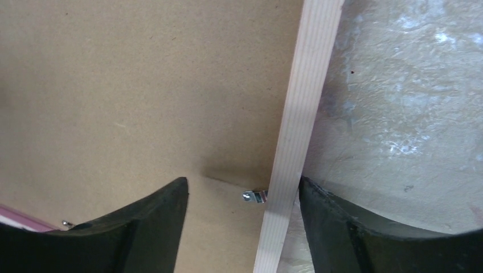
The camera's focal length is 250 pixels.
the metal clip seen at (254, 195) lateral offset (inches; use signs: + is left): -0.3
